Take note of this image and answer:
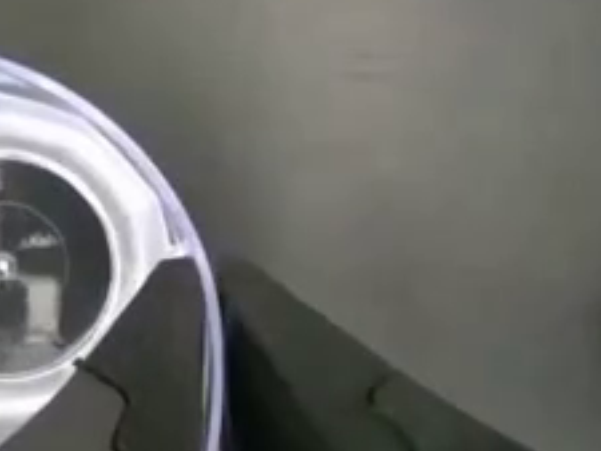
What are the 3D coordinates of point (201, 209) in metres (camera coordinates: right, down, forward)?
(-0.022, -0.003, 0.188)

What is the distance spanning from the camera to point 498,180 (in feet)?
0.645

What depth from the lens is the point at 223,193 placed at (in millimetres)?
189

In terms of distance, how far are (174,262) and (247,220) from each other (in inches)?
3.38

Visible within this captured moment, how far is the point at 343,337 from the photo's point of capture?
0.281ft

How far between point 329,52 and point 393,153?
2.6 centimetres

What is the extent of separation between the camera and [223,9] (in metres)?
0.186

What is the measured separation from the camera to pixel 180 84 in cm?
18.6

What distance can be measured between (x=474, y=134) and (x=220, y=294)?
0.113m

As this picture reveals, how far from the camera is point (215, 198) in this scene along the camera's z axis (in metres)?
0.189

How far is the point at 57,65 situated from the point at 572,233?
0.380 feet

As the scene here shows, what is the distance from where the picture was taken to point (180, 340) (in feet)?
0.265

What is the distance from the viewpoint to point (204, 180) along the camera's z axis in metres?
0.188

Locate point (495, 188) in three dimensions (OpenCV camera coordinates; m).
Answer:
(0.040, -0.008, 0.197)

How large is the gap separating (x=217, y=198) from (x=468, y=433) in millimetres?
125

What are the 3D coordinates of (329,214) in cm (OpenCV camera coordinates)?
(0.5, -0.3, 19.2)

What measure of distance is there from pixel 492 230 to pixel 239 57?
65mm

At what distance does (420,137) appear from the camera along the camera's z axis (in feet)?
0.636
